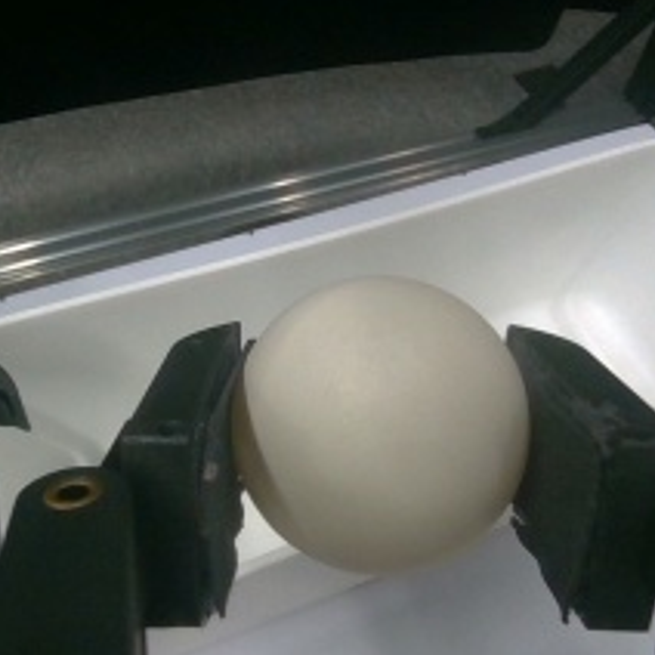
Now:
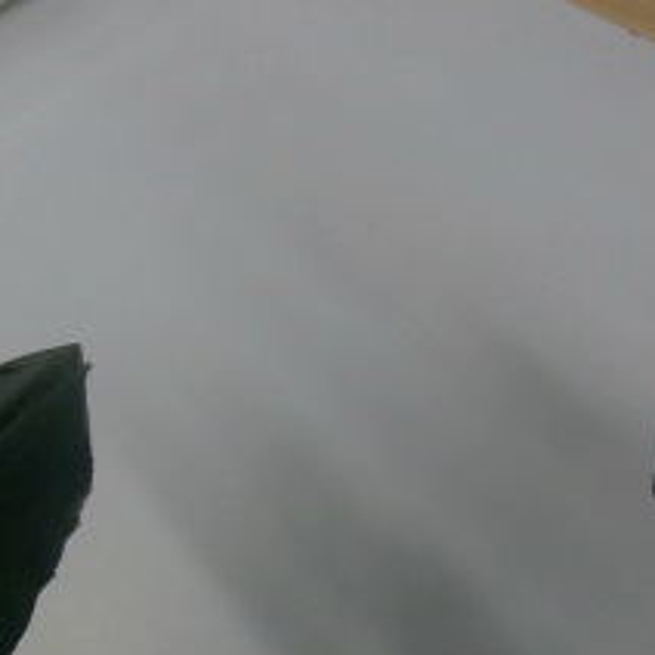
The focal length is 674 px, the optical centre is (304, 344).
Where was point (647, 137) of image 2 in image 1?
out of view
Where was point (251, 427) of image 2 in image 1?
out of view
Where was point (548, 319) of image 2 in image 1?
out of view
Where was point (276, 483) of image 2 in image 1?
out of view
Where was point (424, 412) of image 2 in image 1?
out of view
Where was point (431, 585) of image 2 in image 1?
out of view
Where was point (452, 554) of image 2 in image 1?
out of view
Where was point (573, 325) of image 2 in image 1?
out of view
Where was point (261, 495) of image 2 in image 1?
out of view
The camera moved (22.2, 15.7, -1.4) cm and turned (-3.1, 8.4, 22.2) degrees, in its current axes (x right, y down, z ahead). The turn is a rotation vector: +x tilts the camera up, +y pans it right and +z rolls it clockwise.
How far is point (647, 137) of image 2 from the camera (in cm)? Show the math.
In image 1: out of view, so can't triangulate
Estimated depth ~ 25.1 cm
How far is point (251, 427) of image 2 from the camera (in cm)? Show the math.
In image 1: out of view, so can't triangulate
Estimated depth ~ 20.4 cm
